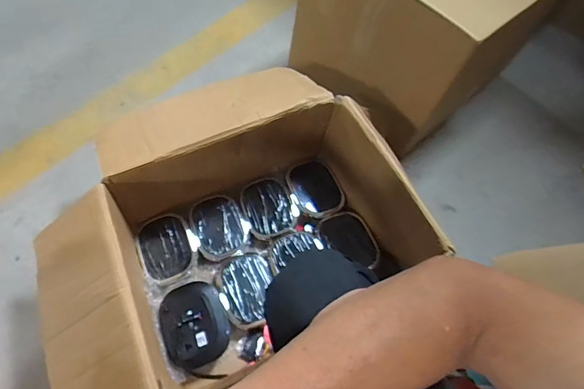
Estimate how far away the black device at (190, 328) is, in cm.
68.3
